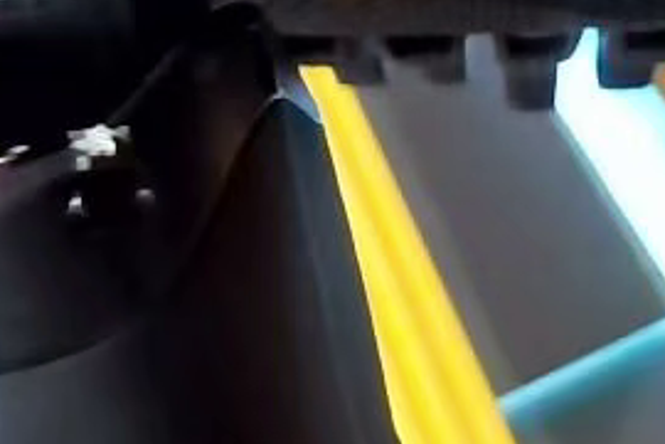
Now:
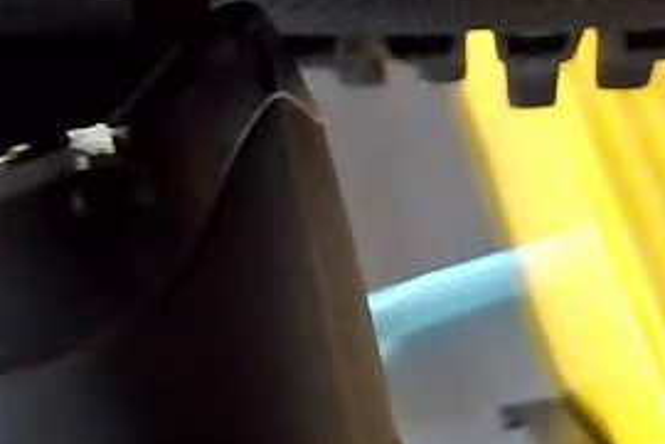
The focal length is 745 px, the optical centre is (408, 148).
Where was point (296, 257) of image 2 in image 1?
on the gripper
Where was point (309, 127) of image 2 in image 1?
on the gripper
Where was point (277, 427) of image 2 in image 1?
on the gripper
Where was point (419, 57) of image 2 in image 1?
on the gripper
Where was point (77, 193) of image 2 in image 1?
on the gripper
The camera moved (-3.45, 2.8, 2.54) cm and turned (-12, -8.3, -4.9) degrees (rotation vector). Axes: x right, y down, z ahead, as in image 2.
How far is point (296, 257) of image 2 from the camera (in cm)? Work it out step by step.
Match in image 1: it moves with the camera, so can't triangulate
Depth by eye: about 6.5 cm
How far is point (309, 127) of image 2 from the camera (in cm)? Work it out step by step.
Match in image 1: it moves with the camera, so can't triangulate
Depth by eye: about 7.2 cm
